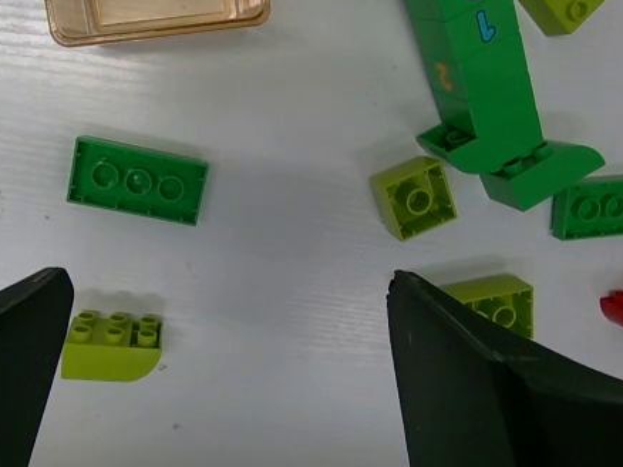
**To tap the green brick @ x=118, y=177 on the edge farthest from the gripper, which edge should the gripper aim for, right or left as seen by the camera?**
Left

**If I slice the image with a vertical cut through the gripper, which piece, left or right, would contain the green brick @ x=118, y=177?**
Left

